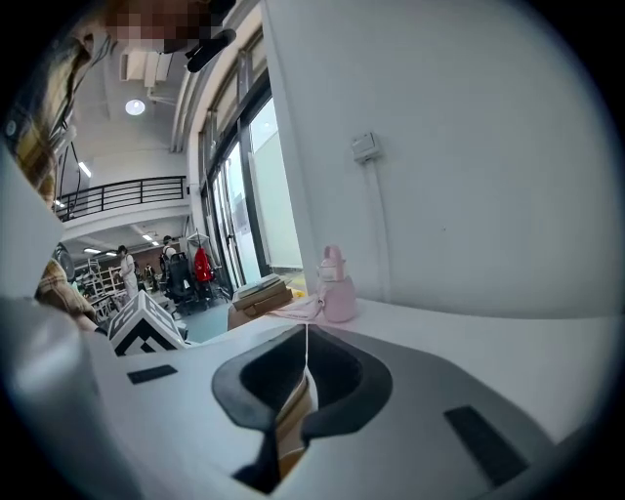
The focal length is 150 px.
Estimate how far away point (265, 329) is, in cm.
40.0
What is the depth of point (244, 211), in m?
1.602
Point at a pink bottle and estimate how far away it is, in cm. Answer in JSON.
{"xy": [335, 287], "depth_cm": 35.6}
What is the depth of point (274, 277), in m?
0.709
